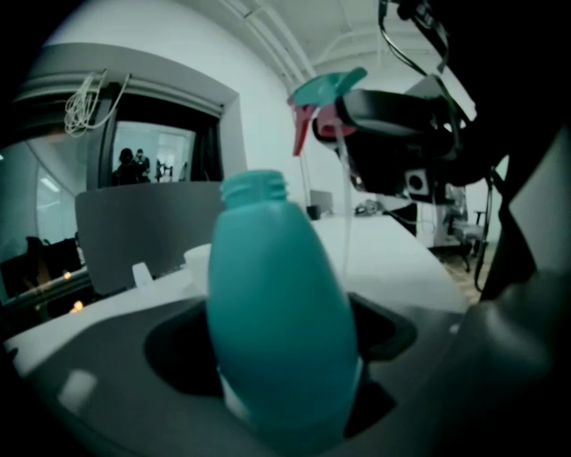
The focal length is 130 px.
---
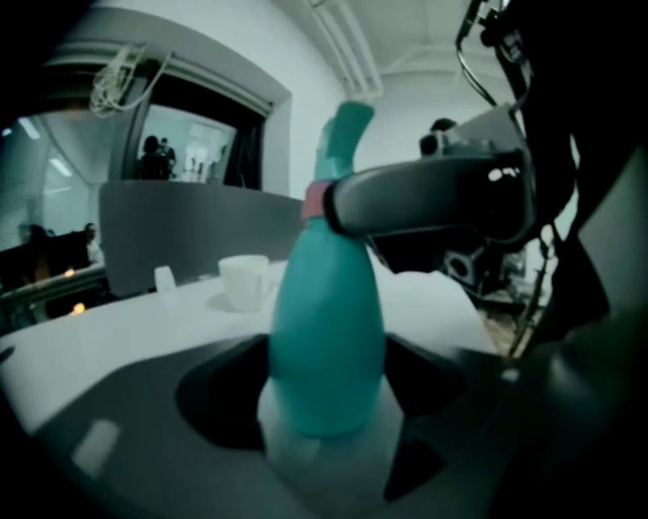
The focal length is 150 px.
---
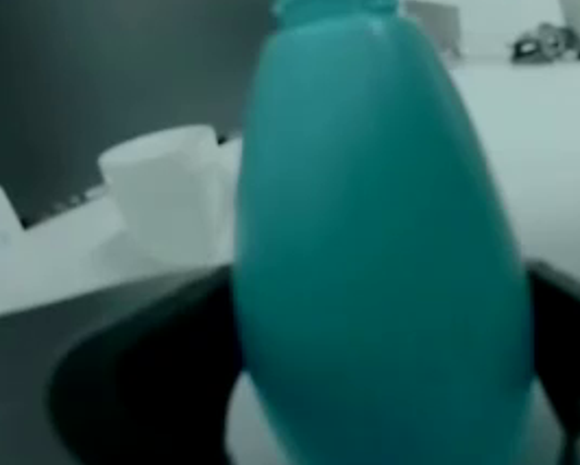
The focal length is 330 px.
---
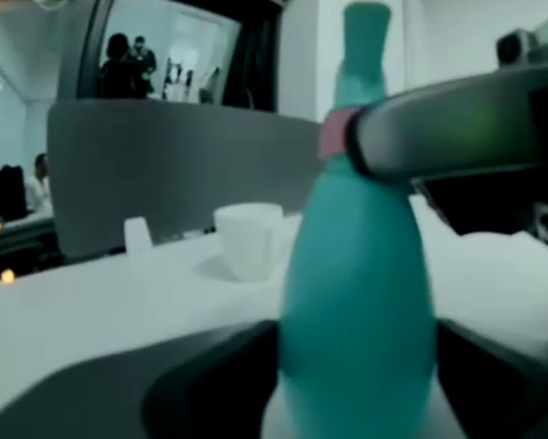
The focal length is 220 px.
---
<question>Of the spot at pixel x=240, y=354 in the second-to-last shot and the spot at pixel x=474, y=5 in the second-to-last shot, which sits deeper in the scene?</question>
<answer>The spot at pixel x=474, y=5 in the second-to-last shot.</answer>
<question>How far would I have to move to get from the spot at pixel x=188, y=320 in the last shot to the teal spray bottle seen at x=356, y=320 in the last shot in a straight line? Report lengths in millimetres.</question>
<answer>185mm.</answer>
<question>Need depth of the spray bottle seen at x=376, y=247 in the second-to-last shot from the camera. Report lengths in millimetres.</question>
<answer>58mm.</answer>
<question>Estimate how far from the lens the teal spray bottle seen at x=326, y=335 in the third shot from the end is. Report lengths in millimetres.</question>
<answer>69mm.</answer>
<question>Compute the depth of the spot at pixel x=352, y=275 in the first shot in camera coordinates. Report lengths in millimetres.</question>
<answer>208mm.</answer>
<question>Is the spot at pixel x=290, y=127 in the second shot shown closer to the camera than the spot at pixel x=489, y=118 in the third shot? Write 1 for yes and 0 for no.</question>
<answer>0</answer>
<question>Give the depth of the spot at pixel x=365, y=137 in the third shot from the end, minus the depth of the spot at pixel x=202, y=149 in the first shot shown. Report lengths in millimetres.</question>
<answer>840mm.</answer>
